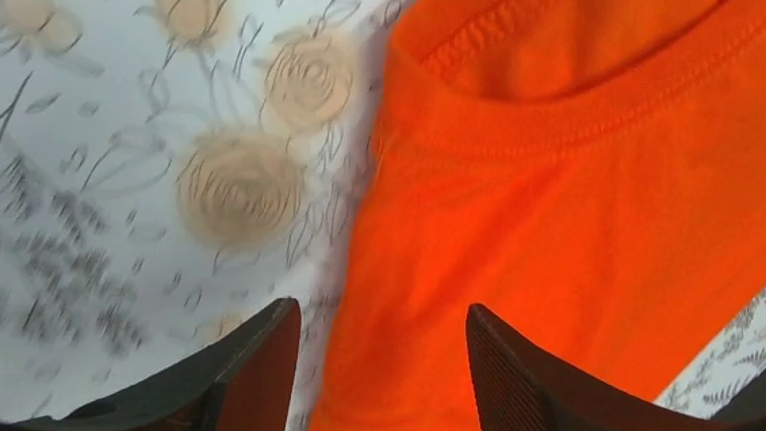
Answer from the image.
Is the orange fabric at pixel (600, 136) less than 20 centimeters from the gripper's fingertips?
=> Yes
